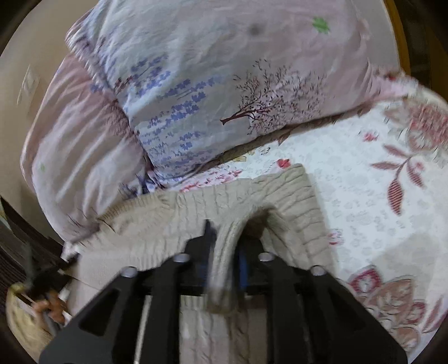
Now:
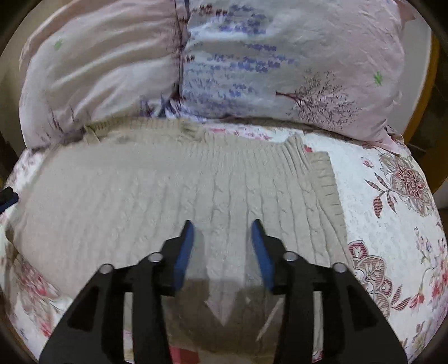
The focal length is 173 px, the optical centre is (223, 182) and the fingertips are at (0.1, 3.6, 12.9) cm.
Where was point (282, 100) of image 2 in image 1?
[232, 124]
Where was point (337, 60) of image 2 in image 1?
[258, 41]
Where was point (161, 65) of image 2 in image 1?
[121, 151]
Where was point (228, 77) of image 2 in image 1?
[171, 134]
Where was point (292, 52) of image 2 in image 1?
[206, 71]
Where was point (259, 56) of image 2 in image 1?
[181, 98]
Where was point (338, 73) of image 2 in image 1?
[270, 55]
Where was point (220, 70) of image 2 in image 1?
[162, 132]
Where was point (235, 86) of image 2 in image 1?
[182, 138]
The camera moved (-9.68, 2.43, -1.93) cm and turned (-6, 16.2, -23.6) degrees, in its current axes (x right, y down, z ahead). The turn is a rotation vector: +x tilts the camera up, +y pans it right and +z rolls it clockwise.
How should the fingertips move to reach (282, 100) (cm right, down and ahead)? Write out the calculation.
Same point in image 1: (232, 124)
Lens distortion: too large to triangulate
Estimated depth ≈ 21.9 cm
Right of the camera ≈ 8.5 cm
Down from the camera ≈ -11.9 cm
Offset = (right, down, depth) - fingertips = (8.5, -11.9, 21.9) - (0.1, 3.6, 12.9) = (8.4, -15.5, 9.0) cm
Is that point where the fingertips would close? no
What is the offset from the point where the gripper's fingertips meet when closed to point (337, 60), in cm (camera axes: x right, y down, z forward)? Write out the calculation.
Same point in image 1: (258, 41)
Lens distortion: too large to triangulate
Estimated depth ≈ 14.9 cm
Right of the camera ≈ 15.3 cm
Down from the camera ≈ -16.3 cm
Offset = (right, down, depth) - fingertips = (15.3, -16.3, 14.9) - (0.1, 3.6, 12.9) = (15.2, -19.9, 2.0) cm
Is that point where the fingertips would close? no
